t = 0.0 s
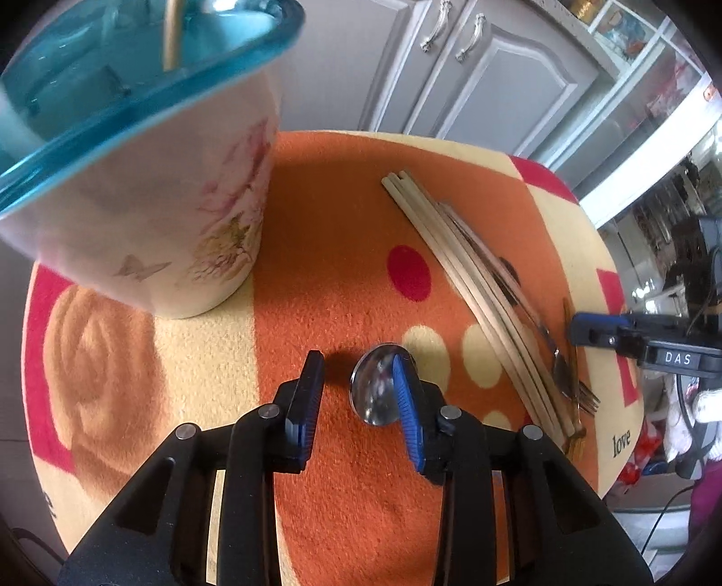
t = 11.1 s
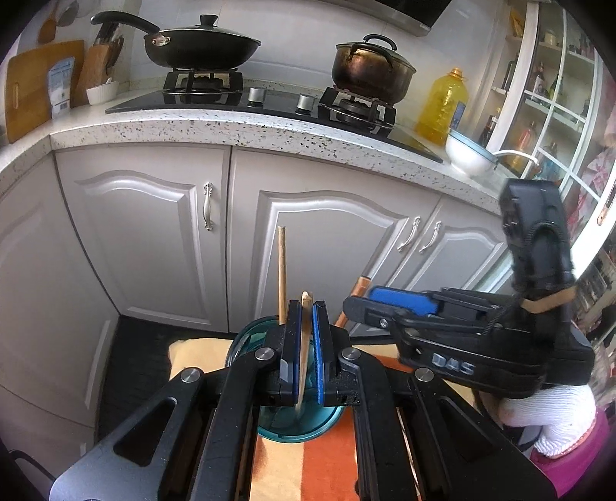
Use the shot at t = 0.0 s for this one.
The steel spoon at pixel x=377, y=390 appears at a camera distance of 12 centimetres.
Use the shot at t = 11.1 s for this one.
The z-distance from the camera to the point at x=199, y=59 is 36 centimetres.
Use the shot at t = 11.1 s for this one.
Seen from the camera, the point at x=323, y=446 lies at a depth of 24 centimetres.
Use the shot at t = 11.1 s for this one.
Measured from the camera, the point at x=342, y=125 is 40 centimetres away.
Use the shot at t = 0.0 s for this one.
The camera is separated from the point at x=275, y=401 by 9 centimetres.
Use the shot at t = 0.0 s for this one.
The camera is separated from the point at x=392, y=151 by 20 centimetres.
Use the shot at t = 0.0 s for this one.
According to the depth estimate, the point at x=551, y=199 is 25 centimetres from the camera.
